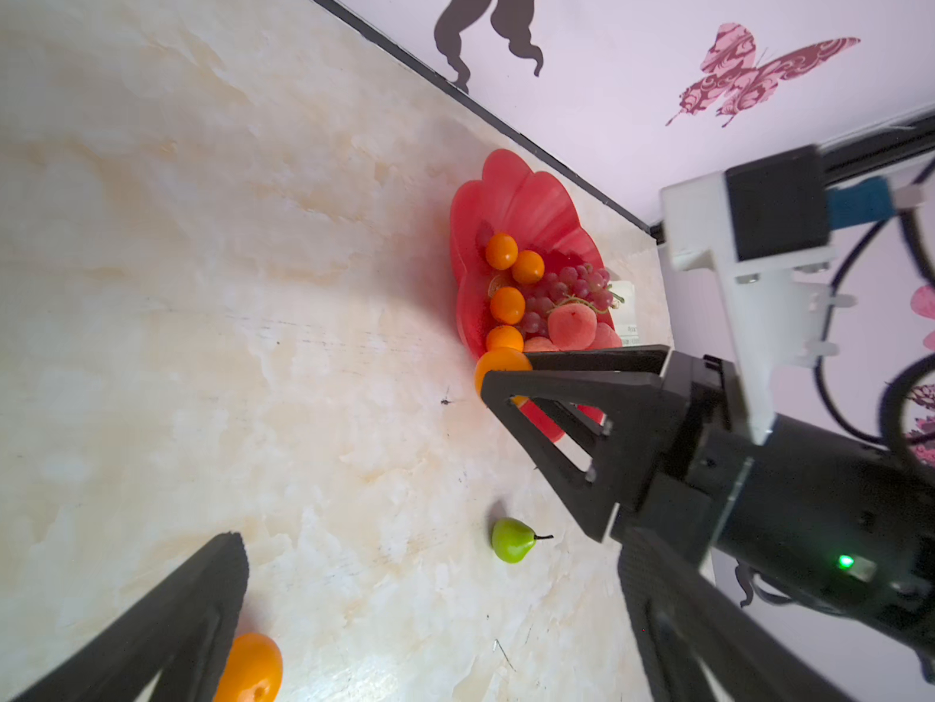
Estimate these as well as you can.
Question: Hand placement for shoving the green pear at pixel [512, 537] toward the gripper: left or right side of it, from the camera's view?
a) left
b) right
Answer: b)

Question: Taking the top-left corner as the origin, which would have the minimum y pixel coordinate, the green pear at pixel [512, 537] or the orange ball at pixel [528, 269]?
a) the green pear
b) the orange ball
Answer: b)

